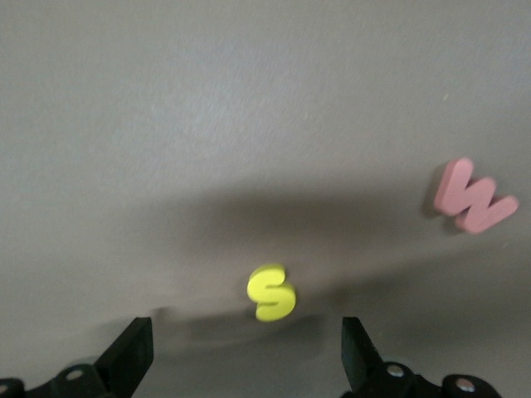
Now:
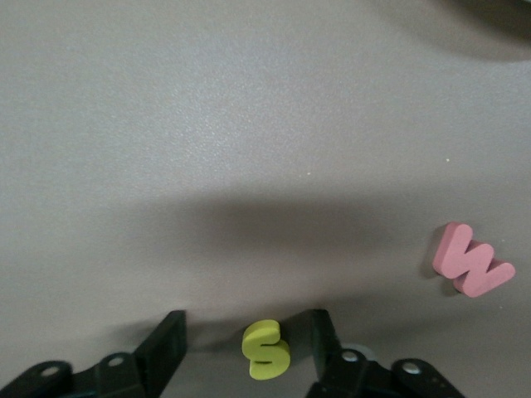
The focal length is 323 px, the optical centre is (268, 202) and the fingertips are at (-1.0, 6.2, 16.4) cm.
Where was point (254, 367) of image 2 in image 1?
[260, 310]
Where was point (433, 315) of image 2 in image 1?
[436, 255]
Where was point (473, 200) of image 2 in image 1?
[472, 136]
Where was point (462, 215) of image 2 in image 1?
[462, 151]
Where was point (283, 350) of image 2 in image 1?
[288, 291]
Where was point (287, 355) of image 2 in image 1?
[292, 296]
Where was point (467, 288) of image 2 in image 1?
[469, 225]
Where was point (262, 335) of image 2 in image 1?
[267, 276]
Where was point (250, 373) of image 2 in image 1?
[256, 316]
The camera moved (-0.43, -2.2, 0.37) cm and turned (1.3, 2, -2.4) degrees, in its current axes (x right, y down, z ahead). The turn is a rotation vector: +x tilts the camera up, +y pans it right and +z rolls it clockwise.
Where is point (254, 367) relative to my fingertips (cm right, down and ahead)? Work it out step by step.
Match in image 1: (260, 310)
Lens distortion: small
Corrected for the turn = (260, 310) rotated by (-1.3, -2, 2.4) degrees = (244, 318)
Parallax in y = 318 - 367 = -49 px
Pixels from centre = 318 - 202 = 116 px
Depth = (focal length * move down - pixels from centre * move ahead) / parallax = (323 * (-2.2) - 116 * 0.37) / (-49) = (-710.6 - 42.92) / (-49) = -753.52 / (-49) = 15.4 cm
Right of the camera = (x - centre x) * depth / focal length = (254 - 268) * 15.4 / 323 = -0.7 cm
Down from the camera = (y - centre y) * depth / focal length = (367 - 202) * 15.4 / 323 = 7.9 cm
From the fingertips = (right, down, depth) - fingertips = (-0.7, 7.9, 15.4) - (-1.0, 6.2, 16.4) = (0.3, 1.7, -1.0) cm
Between the fingers? maybe
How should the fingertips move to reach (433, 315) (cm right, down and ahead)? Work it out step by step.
Match in image 1: (436, 255)
Lens distortion: small
Corrected for the turn = (436, 255) rotated by (-1.3, -2, 2.4) degrees = (420, 268)
Parallax in y = 268 - 315 = -47 px
Pixels from centre = 268 - 202 = 66 px
Depth = (focal length * move down - pixels from centre * move ahead) / parallax = (323 * (-2.2) - 66 * 0.37) / (-47) = (-710.6 - 24.42) / (-47) = -735.02 / (-47) = 15.6 cm
Right of the camera = (x - centre x) * depth / focal length = (433 - 268) * 15.6 / 323 = 8.0 cm
Down from the camera = (y - centre y) * depth / focal length = (315 - 202) * 15.6 / 323 = 5.5 cm
From the fingertips = (right, down, depth) - fingertips = (8.0, 5.5, 15.6) - (-1.0, 6.2, 16.4) = (9.0, -0.7, -0.8) cm
Between the fingers? no
